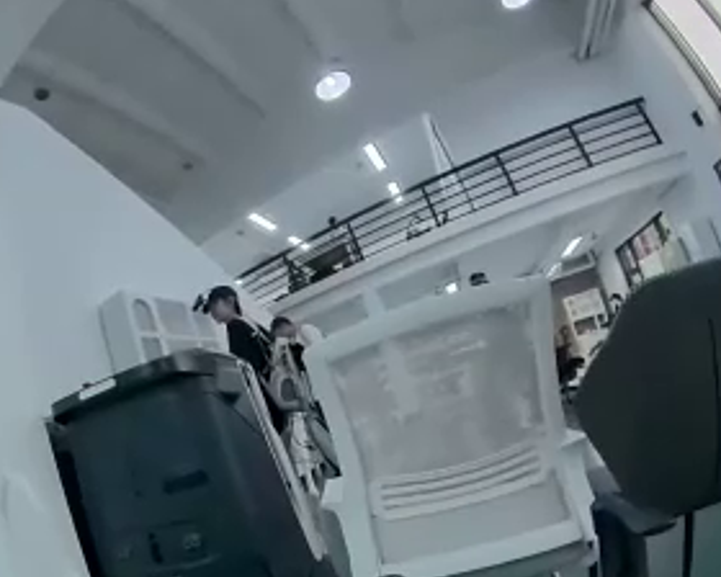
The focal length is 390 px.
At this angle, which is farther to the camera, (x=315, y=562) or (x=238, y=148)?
(x=238, y=148)

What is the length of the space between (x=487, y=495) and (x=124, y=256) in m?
2.92

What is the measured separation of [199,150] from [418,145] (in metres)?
3.33

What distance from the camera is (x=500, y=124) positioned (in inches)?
228.92

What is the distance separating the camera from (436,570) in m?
0.59

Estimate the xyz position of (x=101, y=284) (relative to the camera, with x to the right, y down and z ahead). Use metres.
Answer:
(-1.729, -0.119, 2.299)

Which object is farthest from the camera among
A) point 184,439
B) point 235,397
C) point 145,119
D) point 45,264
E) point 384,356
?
point 145,119

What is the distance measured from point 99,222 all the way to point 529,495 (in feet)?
10.15

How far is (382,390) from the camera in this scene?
0.68 m

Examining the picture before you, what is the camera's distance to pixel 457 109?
596.9 centimetres

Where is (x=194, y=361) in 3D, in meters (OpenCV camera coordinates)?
(-0.412, 0.173, 0.904)

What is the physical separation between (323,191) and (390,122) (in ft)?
4.78

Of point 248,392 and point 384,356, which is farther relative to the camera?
point 248,392

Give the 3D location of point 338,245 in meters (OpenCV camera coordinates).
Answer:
(-0.336, -0.679, 6.448)

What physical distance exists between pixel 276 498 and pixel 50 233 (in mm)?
2299

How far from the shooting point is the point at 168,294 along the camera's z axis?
2940mm

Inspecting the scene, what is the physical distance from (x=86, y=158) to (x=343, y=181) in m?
4.14

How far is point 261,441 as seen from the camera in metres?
1.03

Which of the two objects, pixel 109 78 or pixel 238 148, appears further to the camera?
pixel 238 148

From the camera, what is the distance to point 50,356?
1636 mm

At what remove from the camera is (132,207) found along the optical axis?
309.2 cm

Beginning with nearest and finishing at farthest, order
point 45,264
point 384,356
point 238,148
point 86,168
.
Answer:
point 384,356 → point 45,264 → point 86,168 → point 238,148

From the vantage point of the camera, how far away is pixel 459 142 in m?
6.02
